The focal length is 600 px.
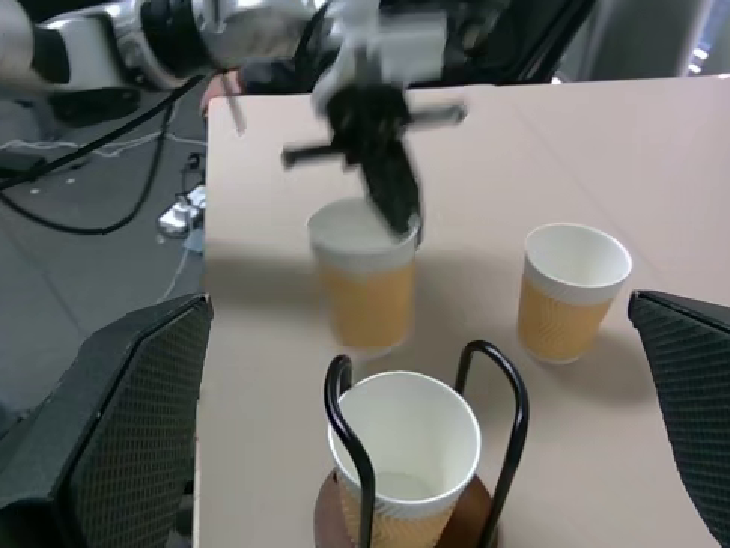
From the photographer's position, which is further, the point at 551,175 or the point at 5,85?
the point at 551,175

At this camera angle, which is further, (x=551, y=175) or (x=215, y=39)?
(x=551, y=175)

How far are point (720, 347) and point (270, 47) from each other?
372 mm

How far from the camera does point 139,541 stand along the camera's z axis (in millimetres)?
71

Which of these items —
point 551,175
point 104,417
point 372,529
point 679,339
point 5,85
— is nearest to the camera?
point 104,417

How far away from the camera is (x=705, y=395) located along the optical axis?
8.4 cm

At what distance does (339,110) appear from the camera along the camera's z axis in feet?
1.215

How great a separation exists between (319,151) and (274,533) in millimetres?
235

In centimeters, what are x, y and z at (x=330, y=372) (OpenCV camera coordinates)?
(-1.5, 4.3, 25.9)

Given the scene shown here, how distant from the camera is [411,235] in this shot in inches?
15.45

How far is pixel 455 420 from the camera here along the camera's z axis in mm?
297

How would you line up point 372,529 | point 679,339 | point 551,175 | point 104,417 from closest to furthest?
point 104,417 → point 679,339 → point 372,529 → point 551,175

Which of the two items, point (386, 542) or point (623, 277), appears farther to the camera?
point (623, 277)

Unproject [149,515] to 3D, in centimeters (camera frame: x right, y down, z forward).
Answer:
(-2.7, 3.0, 7.4)

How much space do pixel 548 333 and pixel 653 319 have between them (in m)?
0.337

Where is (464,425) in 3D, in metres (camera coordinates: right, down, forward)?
(0.048, 0.073, 0.289)

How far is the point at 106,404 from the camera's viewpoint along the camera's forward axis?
0.218ft

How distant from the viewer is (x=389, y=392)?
306mm

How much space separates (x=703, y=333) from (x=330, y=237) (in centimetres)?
33.0

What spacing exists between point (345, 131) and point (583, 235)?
0.623 feet

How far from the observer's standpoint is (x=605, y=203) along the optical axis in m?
0.597

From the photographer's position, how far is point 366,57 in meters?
0.342

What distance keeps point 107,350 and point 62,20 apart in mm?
407
